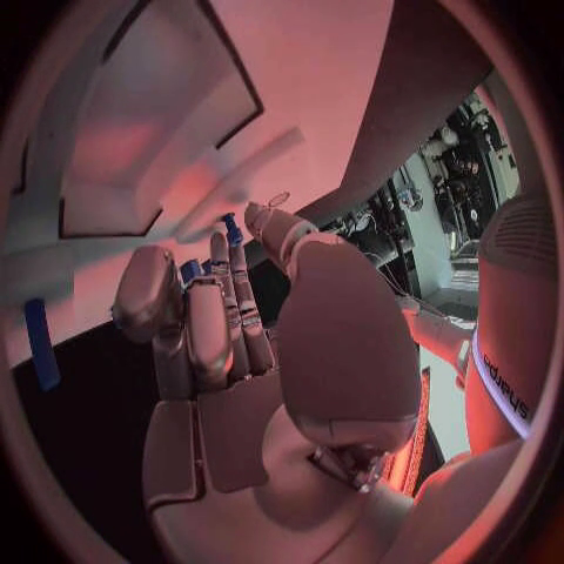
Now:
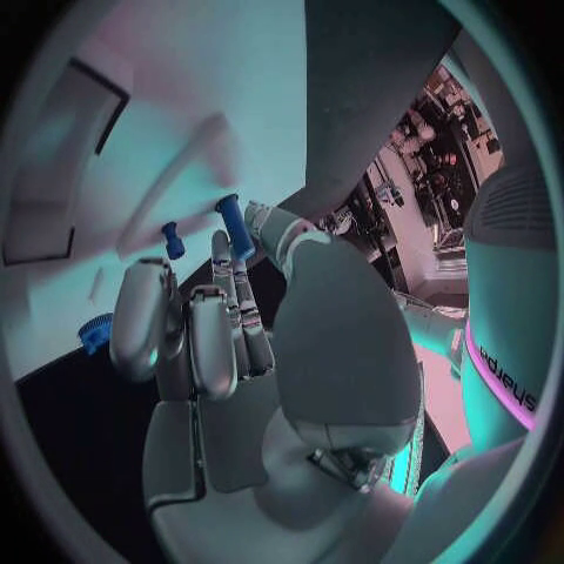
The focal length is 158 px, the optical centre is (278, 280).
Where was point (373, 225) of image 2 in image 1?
[393, 226]
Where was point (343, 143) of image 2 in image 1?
[378, 154]
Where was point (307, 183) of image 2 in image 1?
[341, 185]
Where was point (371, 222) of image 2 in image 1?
[392, 224]
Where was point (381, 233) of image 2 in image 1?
[401, 236]
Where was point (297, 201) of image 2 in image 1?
[329, 199]
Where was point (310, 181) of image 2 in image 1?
[345, 183]
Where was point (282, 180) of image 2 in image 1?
[323, 182]
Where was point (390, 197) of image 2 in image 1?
[410, 200]
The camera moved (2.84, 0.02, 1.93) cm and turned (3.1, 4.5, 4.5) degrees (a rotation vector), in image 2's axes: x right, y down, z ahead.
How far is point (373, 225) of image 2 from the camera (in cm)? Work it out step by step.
Same point in image 1: (393, 226)
Lens distortion: too large to triangulate
Depth by eye: about 51.9 cm
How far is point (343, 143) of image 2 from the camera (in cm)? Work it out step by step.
Same point in image 1: (378, 154)
Lens distortion: too large to triangulate
Depth by eye: about 15.6 cm
